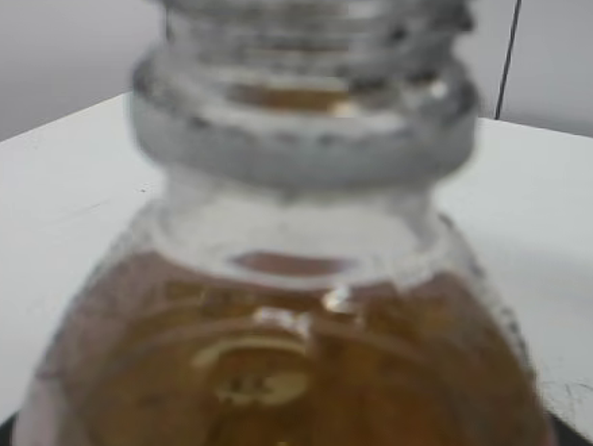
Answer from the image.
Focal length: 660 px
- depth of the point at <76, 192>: 17.6 inches
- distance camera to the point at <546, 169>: 19.8 inches
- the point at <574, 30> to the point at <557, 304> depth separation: 7.5 inches
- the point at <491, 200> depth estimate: 17.8 inches
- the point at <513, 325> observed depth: 13.2 inches
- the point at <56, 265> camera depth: 14.4 inches
